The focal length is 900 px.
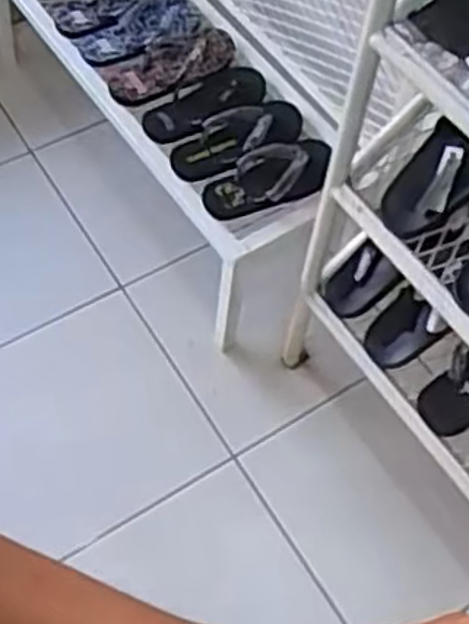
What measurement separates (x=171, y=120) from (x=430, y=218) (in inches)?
23.62

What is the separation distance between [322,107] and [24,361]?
0.727m

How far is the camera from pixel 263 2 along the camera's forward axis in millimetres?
1656

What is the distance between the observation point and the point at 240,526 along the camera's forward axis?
1.553 metres

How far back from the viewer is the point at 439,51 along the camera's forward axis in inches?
38.95

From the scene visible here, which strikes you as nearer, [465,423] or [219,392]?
[465,423]

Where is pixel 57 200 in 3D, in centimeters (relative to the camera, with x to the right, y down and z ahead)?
(-36.6, -23.0, 185.1)

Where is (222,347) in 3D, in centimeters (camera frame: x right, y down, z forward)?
(-2.2, 6.4, 170.4)

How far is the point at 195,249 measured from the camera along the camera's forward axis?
1.797m

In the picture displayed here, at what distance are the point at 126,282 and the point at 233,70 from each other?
46.0 centimetres

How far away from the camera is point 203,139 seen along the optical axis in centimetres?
156.7

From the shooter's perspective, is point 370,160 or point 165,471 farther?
point 165,471

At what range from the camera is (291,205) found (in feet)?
4.904

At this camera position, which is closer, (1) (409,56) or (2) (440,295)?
(1) (409,56)

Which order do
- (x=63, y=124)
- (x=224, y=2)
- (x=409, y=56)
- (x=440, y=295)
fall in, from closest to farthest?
(x=409, y=56) → (x=440, y=295) → (x=224, y=2) → (x=63, y=124)

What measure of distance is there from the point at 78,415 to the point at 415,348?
0.631m

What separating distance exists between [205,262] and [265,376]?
0.264m

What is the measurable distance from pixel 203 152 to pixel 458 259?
0.551 m

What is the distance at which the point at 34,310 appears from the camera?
1.715m

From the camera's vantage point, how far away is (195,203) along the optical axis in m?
1.518

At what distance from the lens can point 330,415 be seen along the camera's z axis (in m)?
1.634

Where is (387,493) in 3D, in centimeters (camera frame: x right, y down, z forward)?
(25.1, 29.3, 152.8)

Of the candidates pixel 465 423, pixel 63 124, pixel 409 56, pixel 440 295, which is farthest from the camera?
pixel 63 124
